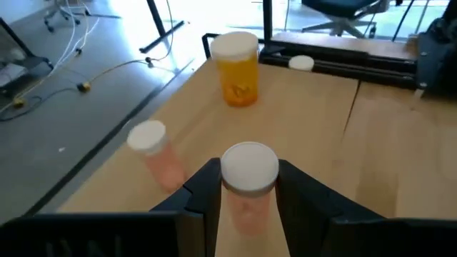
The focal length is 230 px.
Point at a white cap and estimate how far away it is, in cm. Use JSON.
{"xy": [233, 46], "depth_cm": 21.1}
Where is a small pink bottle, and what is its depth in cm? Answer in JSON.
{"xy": [148, 141], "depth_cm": 15.3}
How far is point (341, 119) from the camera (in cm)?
22.0
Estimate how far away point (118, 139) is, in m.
1.789
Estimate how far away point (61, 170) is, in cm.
164.9
